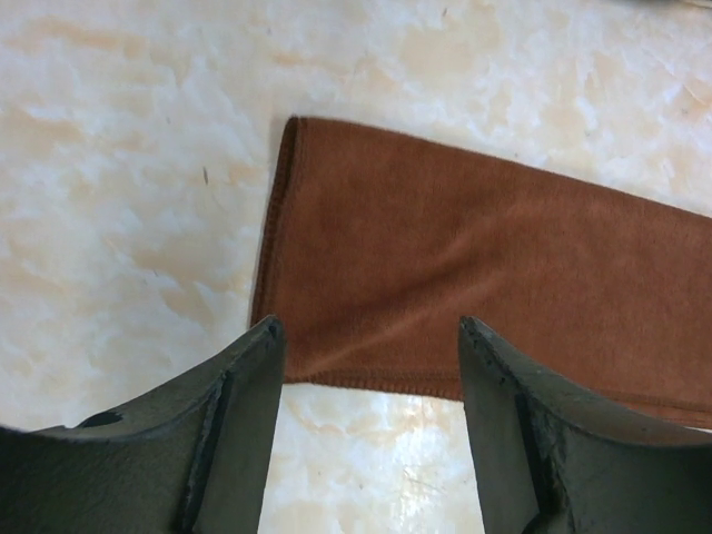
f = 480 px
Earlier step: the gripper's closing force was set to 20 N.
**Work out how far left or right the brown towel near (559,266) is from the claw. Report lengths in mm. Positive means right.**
121

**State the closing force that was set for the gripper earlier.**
The closing force was set to 20 N.

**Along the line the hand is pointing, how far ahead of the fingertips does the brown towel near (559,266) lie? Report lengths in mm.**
119

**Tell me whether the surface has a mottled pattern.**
Yes, it does.

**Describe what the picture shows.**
A brown cloth with stitched edges lies on a mottled cream and tan surface, with two dark gripper fingers at the bottom of the view.

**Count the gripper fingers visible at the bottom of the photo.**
There are two gripper fingers.

